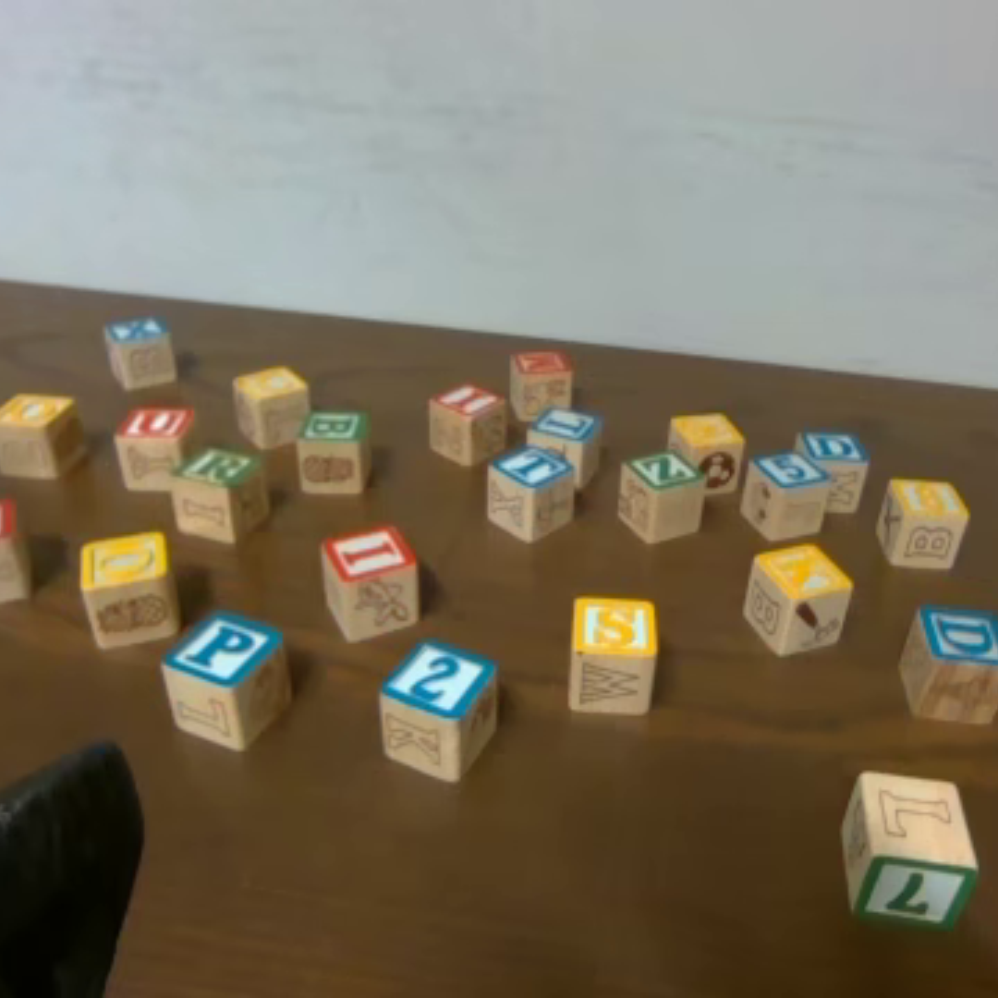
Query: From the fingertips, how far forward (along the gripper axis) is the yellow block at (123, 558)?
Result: 0.226 m
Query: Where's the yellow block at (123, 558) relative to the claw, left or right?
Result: left
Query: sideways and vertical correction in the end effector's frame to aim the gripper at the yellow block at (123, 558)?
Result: left: 0.177 m and down: 0.092 m
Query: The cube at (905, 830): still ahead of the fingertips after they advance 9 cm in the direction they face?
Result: yes
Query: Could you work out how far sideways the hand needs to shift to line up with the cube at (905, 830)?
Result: right: 0.092 m
